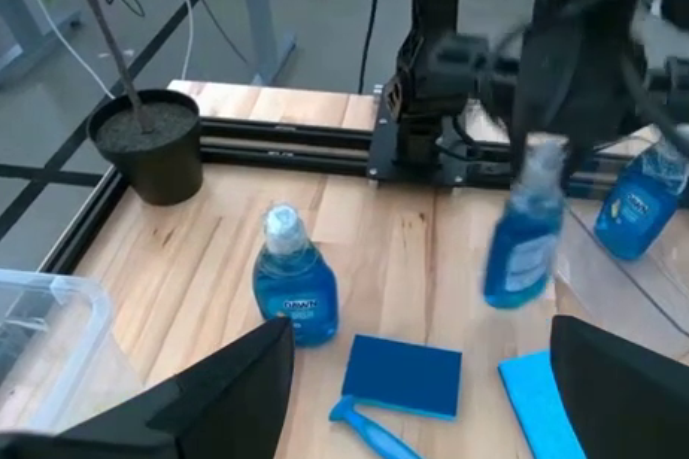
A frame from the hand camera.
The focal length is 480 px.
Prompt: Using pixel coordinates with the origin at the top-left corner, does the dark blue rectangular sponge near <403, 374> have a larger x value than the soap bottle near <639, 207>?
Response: no

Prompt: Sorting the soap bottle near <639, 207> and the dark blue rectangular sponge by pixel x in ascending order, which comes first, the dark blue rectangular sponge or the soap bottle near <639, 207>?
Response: the dark blue rectangular sponge

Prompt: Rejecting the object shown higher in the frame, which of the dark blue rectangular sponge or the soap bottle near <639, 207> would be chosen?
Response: the dark blue rectangular sponge

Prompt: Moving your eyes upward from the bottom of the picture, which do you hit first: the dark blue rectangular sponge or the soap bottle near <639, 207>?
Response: the dark blue rectangular sponge

